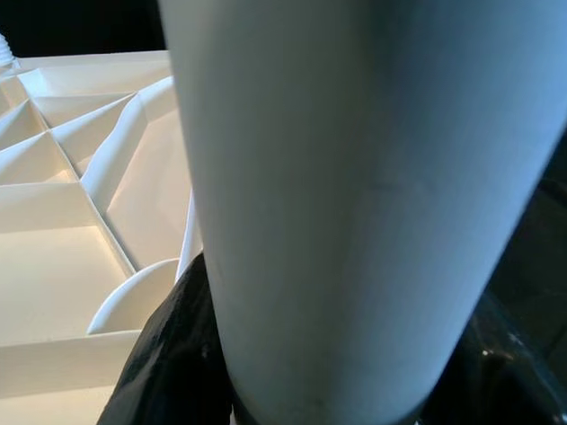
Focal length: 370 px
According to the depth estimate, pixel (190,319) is 6 cm from the camera.
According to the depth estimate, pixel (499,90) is 4 cm from the camera.
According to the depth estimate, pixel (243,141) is 5 cm from the camera.
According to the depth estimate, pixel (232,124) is 5 cm from the camera.
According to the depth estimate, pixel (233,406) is 7 cm from the camera.
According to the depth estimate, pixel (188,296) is 6 cm from the camera.
